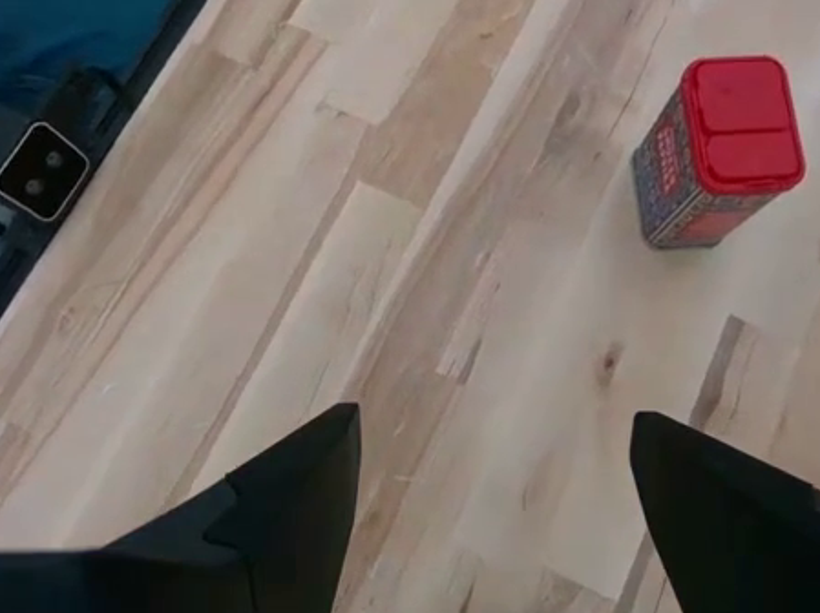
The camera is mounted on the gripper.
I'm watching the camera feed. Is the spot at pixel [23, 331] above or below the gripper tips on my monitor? Above.
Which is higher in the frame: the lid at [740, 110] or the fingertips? The lid at [740, 110].
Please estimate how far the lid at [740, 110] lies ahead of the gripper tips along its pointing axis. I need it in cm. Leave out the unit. 18.5
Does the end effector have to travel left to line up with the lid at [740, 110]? Nope.
